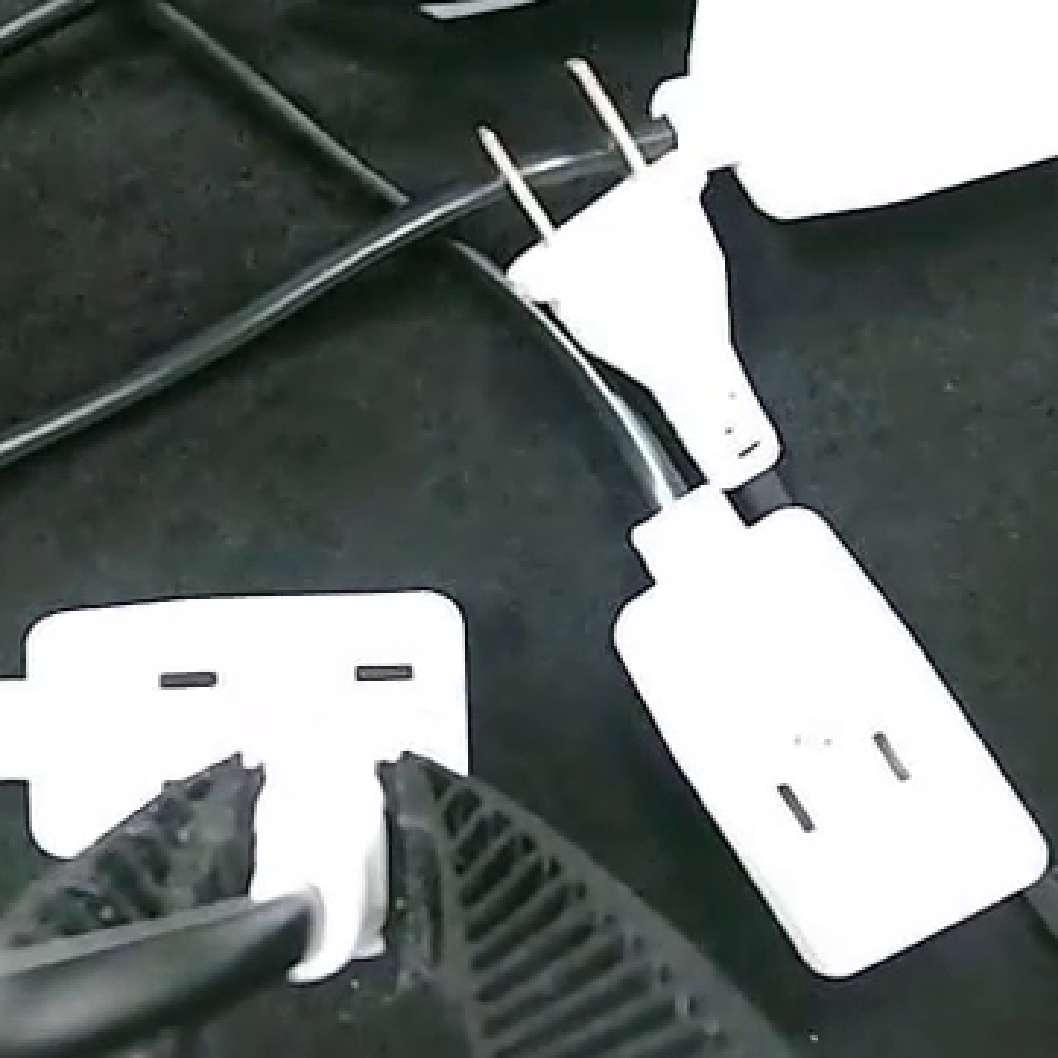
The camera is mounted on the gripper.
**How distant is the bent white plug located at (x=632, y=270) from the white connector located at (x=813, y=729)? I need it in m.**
0.057

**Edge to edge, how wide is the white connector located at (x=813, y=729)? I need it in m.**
0.030

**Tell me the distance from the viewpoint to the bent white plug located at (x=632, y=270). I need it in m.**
0.155

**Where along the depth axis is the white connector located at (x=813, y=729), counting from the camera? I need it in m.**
0.149

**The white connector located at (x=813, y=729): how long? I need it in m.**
0.057

